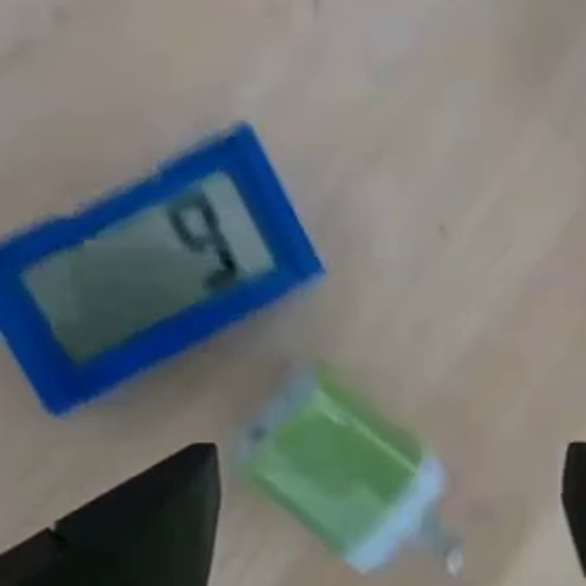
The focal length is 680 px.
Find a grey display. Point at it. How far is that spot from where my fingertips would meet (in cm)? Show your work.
Where the fingertips would meet: at (391, 469), depth ≈ 10.9 cm
Grey display: at (146, 270), depth ≈ 13.9 cm
Ahead = object depth - fingertip depth = 13.9 - 10.9 = 3.0 cm
Right of the fingertips ≈ -4.7 cm
Down from the fingertips ≈ -3.5 cm
Total distance = √(ahead² + right² + down²) = √(3.0² + (-4.7)² + (-3.5)²) = 6.6 cm
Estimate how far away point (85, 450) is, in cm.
15.0
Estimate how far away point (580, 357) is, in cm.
17.7
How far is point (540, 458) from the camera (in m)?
0.18
